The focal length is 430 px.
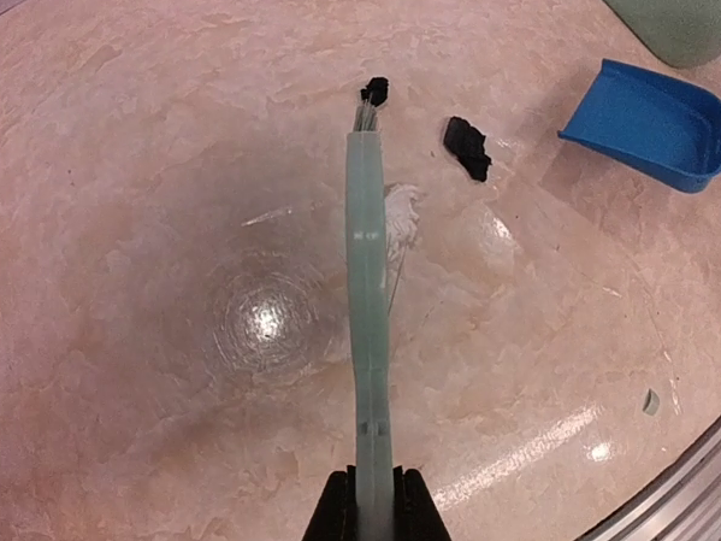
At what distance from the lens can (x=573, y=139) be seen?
9.49 inches

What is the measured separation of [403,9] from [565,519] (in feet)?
1.435

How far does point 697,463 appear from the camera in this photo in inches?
9.78

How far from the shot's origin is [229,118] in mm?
293

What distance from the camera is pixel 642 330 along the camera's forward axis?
0.275 metres

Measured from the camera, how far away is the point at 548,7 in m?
0.367

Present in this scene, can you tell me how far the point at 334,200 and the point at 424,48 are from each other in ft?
0.545

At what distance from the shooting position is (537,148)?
0.309 meters

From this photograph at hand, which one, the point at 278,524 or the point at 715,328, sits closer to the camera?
the point at 278,524

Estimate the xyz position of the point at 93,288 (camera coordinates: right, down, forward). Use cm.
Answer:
(-18.2, 1.2, 25.1)

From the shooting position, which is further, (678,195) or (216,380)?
(678,195)

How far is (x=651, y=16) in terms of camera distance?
336 mm

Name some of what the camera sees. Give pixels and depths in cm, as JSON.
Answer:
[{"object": "brush", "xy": [368, 276], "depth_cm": 10.8}]

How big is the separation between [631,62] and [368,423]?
1.553 feet

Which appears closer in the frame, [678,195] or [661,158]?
[661,158]

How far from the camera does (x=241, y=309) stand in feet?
0.842

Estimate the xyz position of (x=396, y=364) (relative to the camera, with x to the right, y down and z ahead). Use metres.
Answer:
(0.022, 0.057, 0.255)

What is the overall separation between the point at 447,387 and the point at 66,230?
28.7 cm
